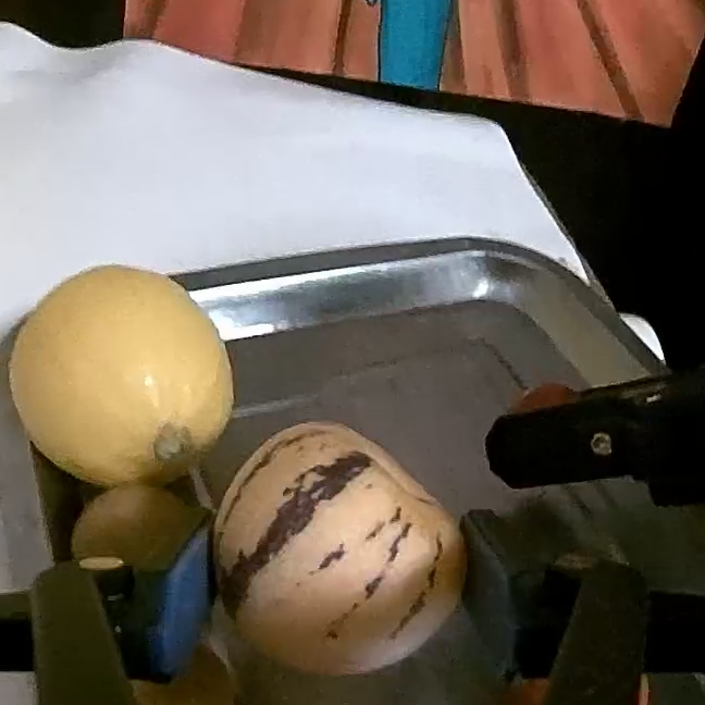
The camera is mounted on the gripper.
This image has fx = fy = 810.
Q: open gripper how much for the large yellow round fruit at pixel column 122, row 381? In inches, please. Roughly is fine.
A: Around 2 in.
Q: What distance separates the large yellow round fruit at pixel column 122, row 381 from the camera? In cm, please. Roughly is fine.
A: Around 18 cm.
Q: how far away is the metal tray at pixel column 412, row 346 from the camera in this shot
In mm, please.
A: Around 271 mm.
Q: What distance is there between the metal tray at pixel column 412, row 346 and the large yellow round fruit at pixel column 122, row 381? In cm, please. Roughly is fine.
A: Around 12 cm.
